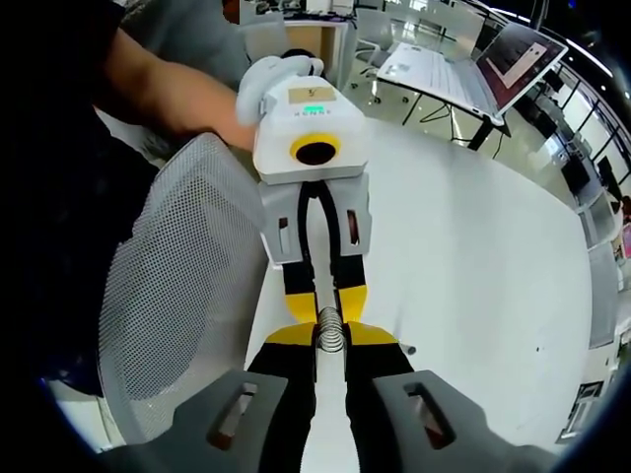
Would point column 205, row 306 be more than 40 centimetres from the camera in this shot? No.
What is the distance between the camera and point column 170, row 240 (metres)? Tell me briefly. Point column 170, row 240 is at a depth of 0.183 metres.
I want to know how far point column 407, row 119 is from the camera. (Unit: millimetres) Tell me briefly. The distance from the camera to point column 407, row 119 is 1625 millimetres.
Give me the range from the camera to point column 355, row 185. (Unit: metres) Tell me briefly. The estimated depth of point column 355, row 185 from the camera is 0.153 metres.
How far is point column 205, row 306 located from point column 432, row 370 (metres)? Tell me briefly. Point column 205, row 306 and point column 432, row 370 sit about 0.344 metres from each other.
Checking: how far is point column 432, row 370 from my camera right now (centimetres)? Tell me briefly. In this image, the depth of point column 432, row 370 is roughly 23.0 centimetres.
